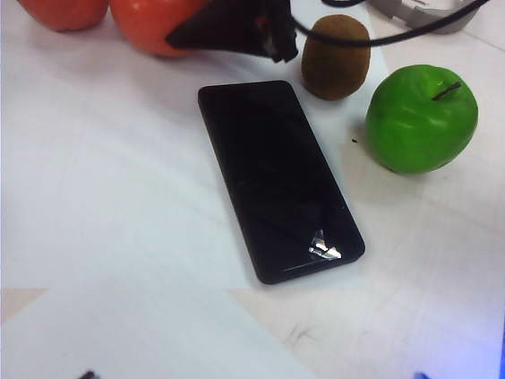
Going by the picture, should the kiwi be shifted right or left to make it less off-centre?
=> left
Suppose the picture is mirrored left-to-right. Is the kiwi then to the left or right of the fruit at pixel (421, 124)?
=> right
